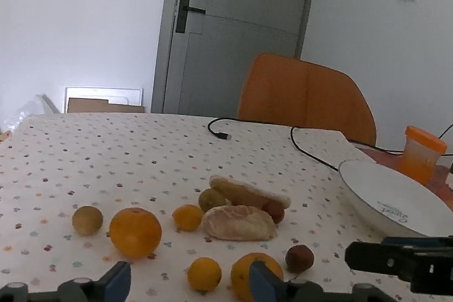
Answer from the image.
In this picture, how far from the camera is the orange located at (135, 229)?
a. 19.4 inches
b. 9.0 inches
b

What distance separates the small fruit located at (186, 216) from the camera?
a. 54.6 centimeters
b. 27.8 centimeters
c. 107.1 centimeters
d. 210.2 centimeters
b

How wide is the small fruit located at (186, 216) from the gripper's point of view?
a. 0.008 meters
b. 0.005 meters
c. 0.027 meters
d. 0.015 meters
c

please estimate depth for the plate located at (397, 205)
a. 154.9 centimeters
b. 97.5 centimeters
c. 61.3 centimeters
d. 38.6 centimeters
d

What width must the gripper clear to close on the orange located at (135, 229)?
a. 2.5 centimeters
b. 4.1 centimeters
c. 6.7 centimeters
b

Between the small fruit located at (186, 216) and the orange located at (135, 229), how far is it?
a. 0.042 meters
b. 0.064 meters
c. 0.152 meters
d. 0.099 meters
b

